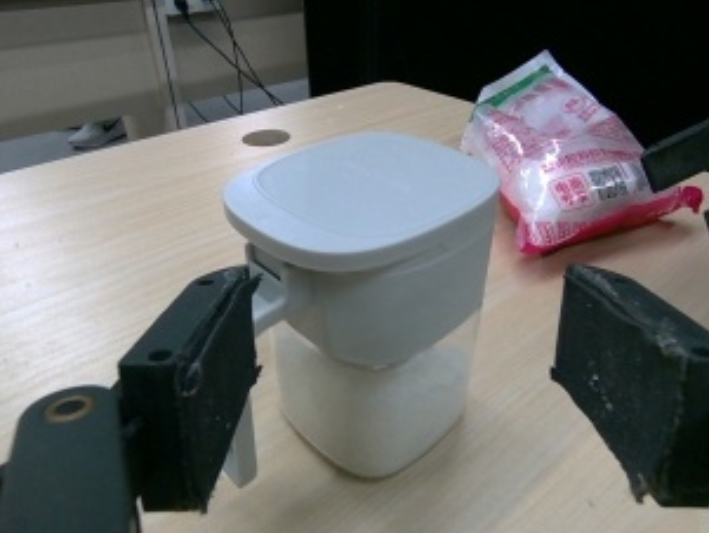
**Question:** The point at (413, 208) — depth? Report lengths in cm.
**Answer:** Approx. 15.4cm.

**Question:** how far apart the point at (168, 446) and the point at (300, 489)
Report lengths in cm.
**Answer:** Approx. 14.9cm.

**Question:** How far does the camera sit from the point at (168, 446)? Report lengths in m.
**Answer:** Approx. 0.071m.

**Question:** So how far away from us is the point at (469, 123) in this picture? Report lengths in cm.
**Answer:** Approx. 43.2cm.

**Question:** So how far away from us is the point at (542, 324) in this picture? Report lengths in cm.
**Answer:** Approx. 28.3cm.

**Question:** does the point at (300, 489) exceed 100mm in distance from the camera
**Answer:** Yep.

